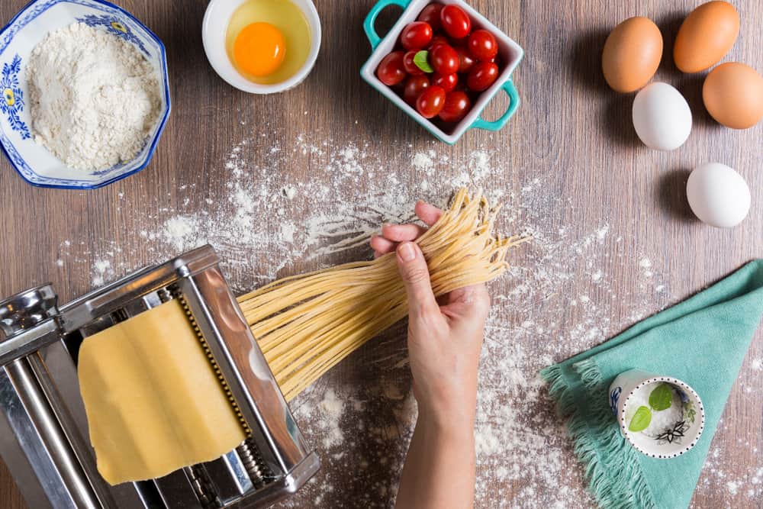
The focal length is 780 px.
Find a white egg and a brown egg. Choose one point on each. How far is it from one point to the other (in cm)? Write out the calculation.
White egg: pixel (661, 117), depth ≈ 62.7 cm
Brown egg: pixel (632, 54), depth ≈ 62.2 cm
Difference in the image plane ≈ 5.5 cm
Depth difference = 62.7 - 62.2 = 0.5 cm
Total distance = √(difference in the image plane² + depth difference²) = √(5.5² + 0.5²) = 5.5 cm
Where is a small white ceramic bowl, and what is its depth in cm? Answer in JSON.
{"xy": [668, 433], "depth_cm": 60.5}
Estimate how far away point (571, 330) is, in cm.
66.5
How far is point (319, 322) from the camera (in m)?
0.621
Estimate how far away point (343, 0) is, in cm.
65.3
